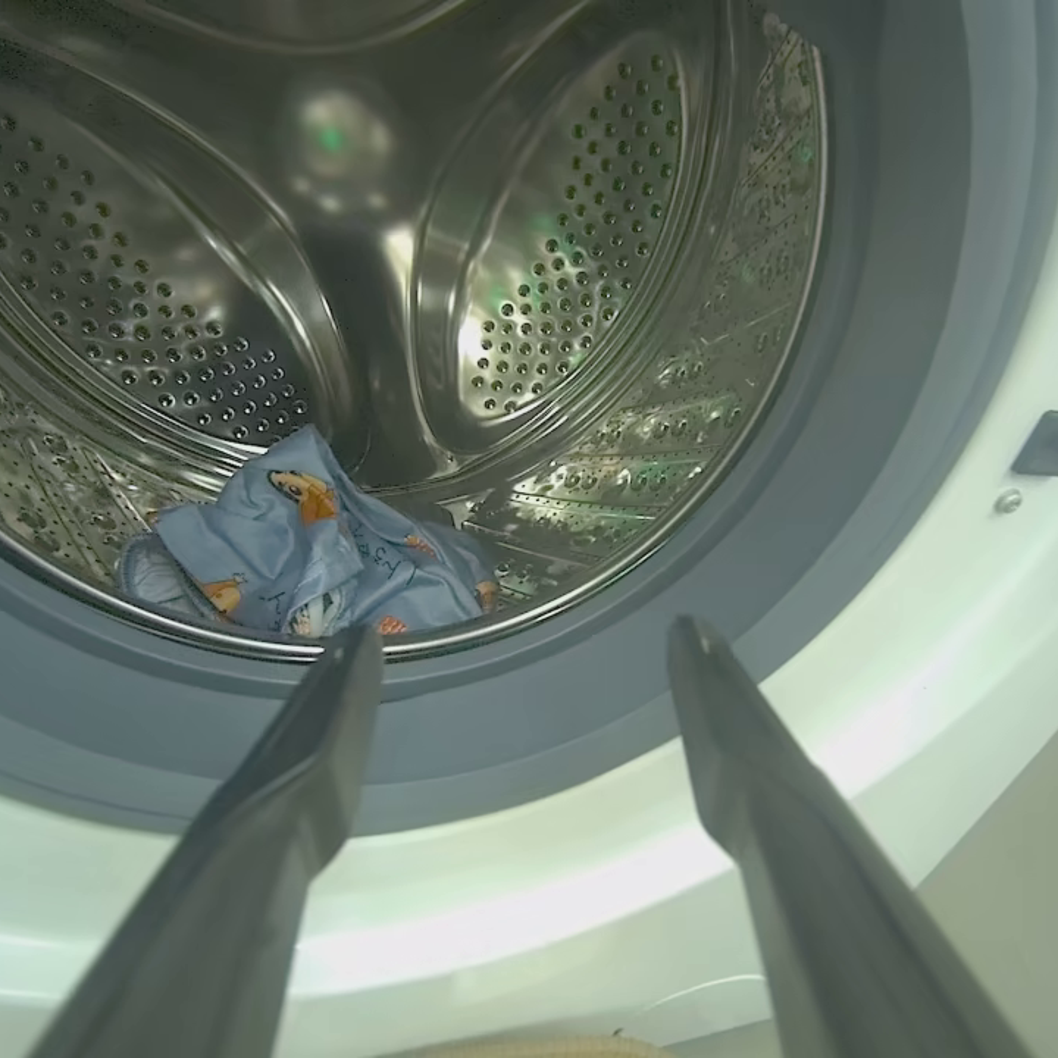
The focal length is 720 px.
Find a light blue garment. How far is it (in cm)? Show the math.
Position in the image: (293, 556)
Opposite edges: (161, 512), (483, 558)
Span in the image = sqrt((483 - 161)^2 + (558 - 512)^2) = 325 px
Actual span: about 16.7 cm
Distance from the camera = focal length * actual span / span in the image = 720 * 16.7 / 325 = 37.0 cm
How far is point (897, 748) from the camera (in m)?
0.299
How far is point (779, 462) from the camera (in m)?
0.271
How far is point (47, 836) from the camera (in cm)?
21.2
